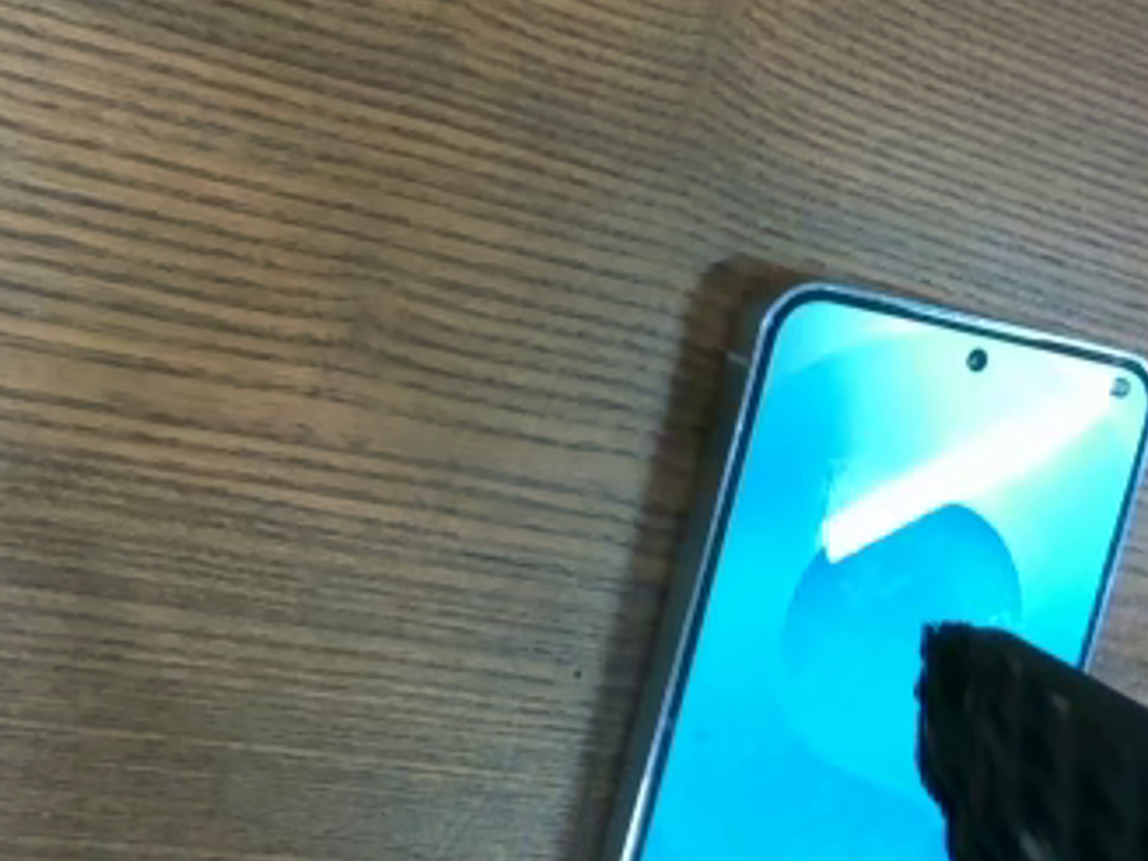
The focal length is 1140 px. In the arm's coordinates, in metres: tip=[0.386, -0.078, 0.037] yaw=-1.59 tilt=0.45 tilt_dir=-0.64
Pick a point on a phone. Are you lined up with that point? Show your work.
Phone: at (925, 456)
Where the gripper would land: (294, 510)
Offset right in the image ≈ 0.088 m
Offset up in the image ≈ 0.004 m
Image right, in the arm's axes = (cos(yaw), sin(yaw)) = (cos(-1.59), sin(-1.59)) = (-0.019, -1.000)
Image up, in the arm's axes = (-sin(yaw), cos(yaw)) = (1.000, -0.019)
Move = offset right × image right + offset up × image up = 0.088 × (-0.019, -1.000) + 0.004 × (1.000, -0.019) = (0.002, -0.088) m
Target = tip + move = (0.386, -0.078) + (0.002, -0.088) = (0.388, -0.166) m
Length of the move = √(0.002² + (-0.088)²) = 0.088 m
Lined up (within 0.02 m)? 0.088 ≥ 0.02, so no
